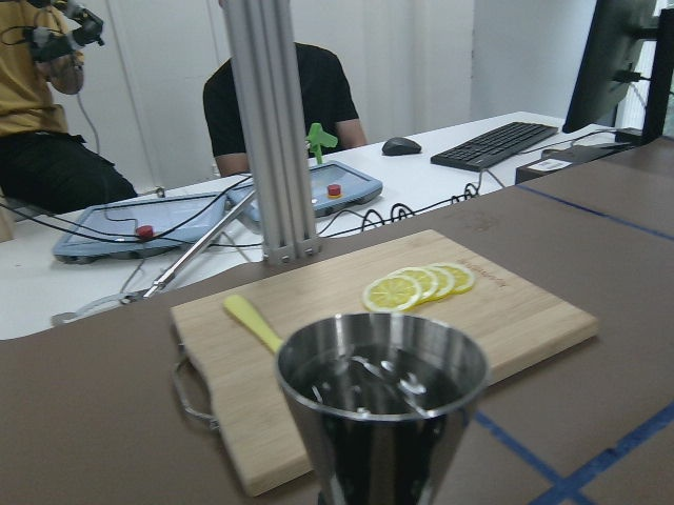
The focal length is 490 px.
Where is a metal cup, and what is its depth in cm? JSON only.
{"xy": [382, 388], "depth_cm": 13.4}
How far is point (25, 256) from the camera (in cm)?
91.9
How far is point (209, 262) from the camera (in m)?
0.84
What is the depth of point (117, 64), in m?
2.10
